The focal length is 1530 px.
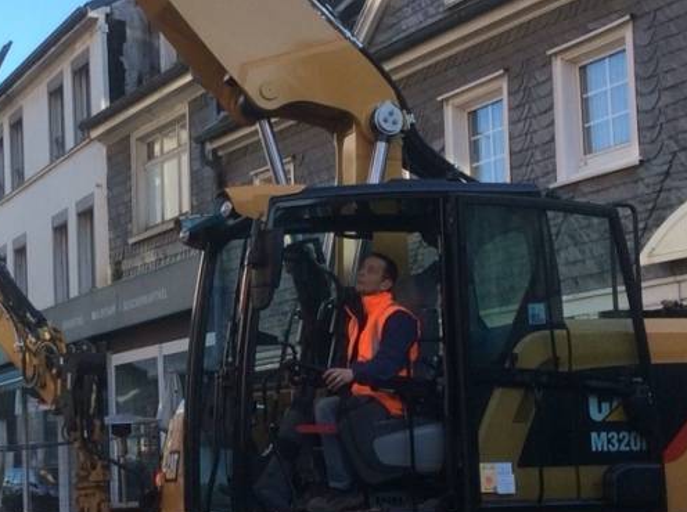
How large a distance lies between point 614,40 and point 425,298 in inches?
333

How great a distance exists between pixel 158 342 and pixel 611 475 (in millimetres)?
17522

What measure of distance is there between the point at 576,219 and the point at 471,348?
0.80 meters

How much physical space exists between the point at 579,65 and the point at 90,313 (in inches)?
492

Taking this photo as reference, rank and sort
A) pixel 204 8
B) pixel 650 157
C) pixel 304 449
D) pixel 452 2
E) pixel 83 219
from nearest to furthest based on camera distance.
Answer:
pixel 304 449 → pixel 204 8 → pixel 650 157 → pixel 452 2 → pixel 83 219

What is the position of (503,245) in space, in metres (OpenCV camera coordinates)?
(0.65, -0.04, 6.39)

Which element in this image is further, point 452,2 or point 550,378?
point 452,2

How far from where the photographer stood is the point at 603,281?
6596 millimetres

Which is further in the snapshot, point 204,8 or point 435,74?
point 435,74

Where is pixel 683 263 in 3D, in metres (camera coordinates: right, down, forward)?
(2.87, 0.07, 13.40)

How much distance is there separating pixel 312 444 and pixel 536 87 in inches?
374

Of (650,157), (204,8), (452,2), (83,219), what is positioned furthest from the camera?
(83,219)

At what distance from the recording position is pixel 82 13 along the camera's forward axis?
26581 millimetres

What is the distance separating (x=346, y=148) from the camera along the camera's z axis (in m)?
8.08

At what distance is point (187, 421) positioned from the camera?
6618 mm

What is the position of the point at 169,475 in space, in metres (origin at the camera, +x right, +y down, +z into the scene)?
(-0.86, 1.09, 7.52)

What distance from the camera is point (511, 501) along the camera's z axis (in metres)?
6.19

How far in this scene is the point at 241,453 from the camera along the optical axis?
6.00 meters

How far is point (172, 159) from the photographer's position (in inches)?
928

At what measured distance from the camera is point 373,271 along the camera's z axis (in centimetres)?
648

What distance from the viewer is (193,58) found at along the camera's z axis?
8.23m

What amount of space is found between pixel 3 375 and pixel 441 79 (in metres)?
15.6

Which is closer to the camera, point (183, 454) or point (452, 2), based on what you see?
point (183, 454)
